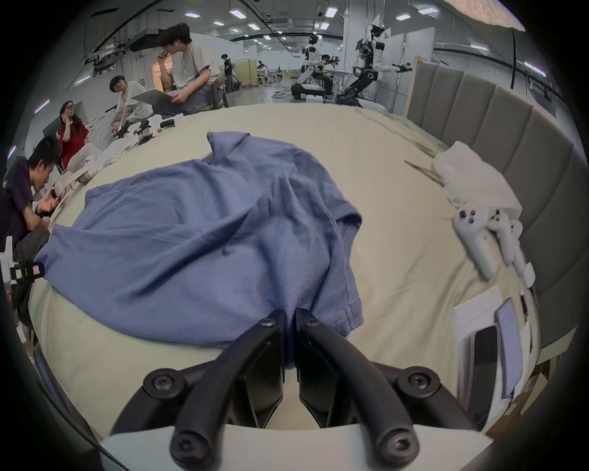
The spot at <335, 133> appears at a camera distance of forty centimetres.
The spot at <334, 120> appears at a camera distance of forty-seven centimetres.
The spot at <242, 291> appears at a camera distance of fifteen centimetres.
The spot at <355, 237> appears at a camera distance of twenty centimetres.
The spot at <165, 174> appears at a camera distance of twenty-eight centimetres.
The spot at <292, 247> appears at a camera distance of fourteen centimetres.
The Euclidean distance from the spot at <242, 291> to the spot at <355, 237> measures fourteen centimetres.
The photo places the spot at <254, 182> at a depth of twenty-five centimetres.
